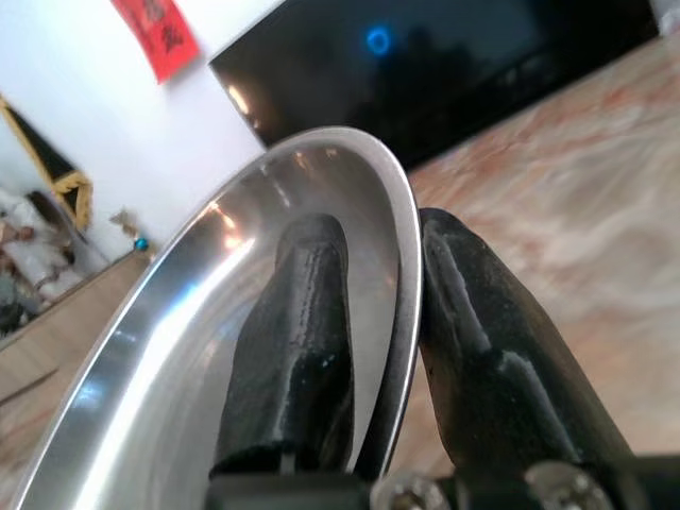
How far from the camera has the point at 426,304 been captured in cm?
7.5

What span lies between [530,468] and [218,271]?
17.3 cm

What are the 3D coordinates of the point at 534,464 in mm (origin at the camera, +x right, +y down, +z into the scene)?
(29, 32, 63)

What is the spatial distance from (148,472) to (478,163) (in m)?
0.64

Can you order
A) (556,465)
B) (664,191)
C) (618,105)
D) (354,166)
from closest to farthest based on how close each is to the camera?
(556,465) → (354,166) → (664,191) → (618,105)

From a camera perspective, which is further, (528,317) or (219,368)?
(219,368)

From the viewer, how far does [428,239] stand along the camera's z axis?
0.08m

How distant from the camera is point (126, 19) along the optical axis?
1.34m

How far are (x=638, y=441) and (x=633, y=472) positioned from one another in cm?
17.4

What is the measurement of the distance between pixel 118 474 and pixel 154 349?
0.06m

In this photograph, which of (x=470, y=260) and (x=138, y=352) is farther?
(x=138, y=352)

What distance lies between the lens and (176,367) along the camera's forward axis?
19.8 centimetres

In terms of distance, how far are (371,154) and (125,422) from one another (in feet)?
0.55

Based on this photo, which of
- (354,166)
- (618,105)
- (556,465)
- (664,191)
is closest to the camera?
(556,465)

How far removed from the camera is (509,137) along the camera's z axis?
2.319 feet

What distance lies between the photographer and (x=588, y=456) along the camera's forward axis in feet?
0.20

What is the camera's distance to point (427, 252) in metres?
0.08

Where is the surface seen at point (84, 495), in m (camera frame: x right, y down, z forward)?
(-0.106, 0.102, 0.177)

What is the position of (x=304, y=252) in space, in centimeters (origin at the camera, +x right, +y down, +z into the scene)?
(-0.7, 0.0, 7.9)

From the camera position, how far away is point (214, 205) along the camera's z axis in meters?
0.20

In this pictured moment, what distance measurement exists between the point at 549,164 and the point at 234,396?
545mm

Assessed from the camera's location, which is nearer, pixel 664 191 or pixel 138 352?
pixel 138 352

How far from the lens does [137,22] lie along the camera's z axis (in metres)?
1.33
